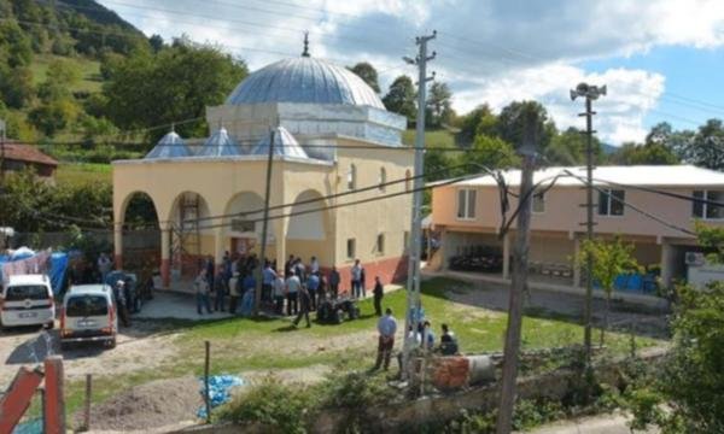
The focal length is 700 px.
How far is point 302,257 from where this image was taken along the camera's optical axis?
29734 mm

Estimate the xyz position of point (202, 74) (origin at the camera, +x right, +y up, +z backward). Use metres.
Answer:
(-14.27, 12.76, -62.62)

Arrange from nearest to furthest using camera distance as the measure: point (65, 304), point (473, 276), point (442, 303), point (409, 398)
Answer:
point (409, 398)
point (65, 304)
point (442, 303)
point (473, 276)

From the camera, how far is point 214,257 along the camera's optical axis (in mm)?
30562

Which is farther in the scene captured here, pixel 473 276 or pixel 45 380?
pixel 473 276

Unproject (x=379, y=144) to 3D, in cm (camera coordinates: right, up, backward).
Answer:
(79, 331, -3184)

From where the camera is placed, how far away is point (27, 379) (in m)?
11.4

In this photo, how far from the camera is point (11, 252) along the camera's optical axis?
27.8 metres

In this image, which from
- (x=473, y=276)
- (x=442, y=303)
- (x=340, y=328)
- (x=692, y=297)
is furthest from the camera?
(x=473, y=276)

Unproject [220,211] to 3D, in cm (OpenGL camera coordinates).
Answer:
(-544, 21, -2694)

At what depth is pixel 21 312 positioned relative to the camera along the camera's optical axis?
2130 cm

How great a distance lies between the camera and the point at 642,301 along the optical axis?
100 feet

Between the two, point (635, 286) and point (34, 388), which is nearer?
point (34, 388)

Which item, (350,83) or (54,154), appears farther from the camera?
(54,154)

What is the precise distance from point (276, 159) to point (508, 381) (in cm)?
1629

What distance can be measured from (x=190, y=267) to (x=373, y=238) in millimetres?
8592

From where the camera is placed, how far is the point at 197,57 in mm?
62750

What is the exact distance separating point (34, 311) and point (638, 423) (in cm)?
1785

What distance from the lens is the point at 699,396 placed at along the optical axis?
999cm

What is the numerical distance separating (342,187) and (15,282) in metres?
12.9

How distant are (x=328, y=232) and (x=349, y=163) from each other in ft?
10.3

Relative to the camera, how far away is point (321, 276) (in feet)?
86.2

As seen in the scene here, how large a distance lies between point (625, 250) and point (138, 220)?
2561 cm
